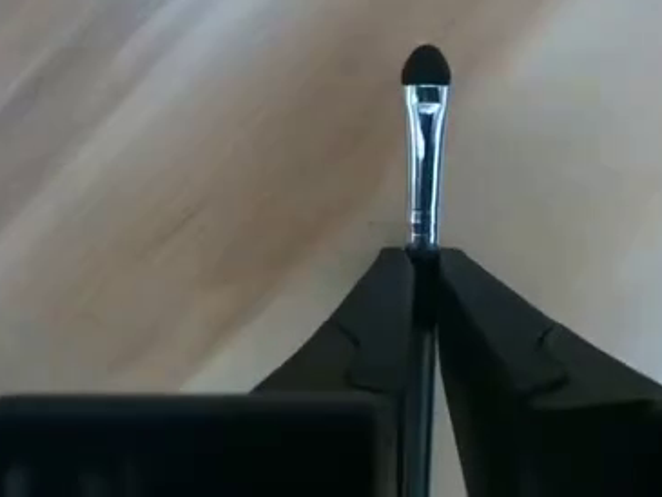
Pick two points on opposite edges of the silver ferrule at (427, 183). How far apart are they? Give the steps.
Actual span ≈ 2.9 cm
Opposite edges: (427, 86), (427, 249)
Span in pixels = 249 − 86 = 163 px
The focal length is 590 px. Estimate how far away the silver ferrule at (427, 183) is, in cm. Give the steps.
Depth = focal length × actual span / span in pixels = 590 × 2.9 / 163 = 10.5 cm
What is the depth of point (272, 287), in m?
0.109
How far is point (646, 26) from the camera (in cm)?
11.0
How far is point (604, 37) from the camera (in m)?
0.110
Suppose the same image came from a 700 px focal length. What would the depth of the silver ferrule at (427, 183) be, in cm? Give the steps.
Depth = focal length × actual span / span in pixels = 700 × 2.9 / 163 = 12.5 cm
